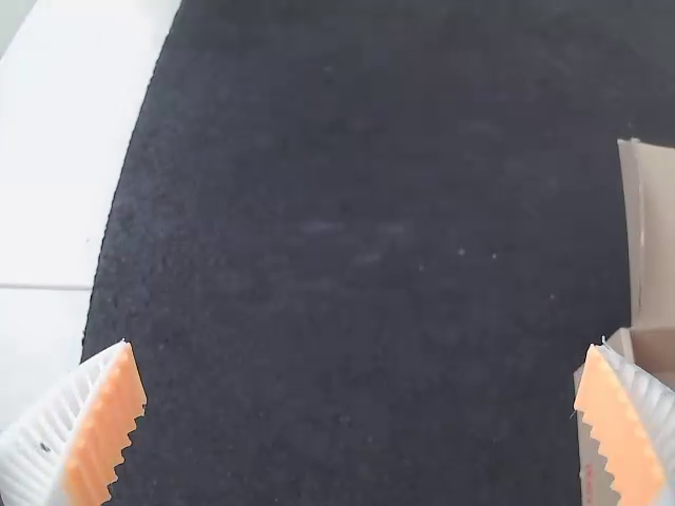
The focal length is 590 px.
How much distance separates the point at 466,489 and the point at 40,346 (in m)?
0.345

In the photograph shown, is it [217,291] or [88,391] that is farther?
[217,291]

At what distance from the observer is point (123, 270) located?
424 mm

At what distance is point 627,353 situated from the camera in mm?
318

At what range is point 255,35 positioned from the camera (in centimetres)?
56.7

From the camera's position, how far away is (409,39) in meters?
0.573

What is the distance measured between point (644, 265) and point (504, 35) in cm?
36.5

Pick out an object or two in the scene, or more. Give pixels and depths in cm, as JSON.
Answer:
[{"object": "box", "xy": [645, 265], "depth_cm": 33.1}]

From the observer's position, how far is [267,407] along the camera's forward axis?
380 millimetres

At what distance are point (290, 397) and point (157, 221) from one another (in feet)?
0.600

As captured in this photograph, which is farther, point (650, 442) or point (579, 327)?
point (579, 327)

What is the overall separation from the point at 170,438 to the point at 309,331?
12.7 cm

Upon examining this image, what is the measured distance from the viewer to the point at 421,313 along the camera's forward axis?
16.57 inches

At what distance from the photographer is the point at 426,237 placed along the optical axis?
1.486 ft

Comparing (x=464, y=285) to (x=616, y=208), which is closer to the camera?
(x=464, y=285)

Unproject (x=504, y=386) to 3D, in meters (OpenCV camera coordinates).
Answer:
(0.100, 0.087, 0.396)

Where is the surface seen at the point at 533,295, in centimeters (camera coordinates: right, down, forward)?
(13.0, 2.5, 43.3)

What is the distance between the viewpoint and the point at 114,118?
51.1cm
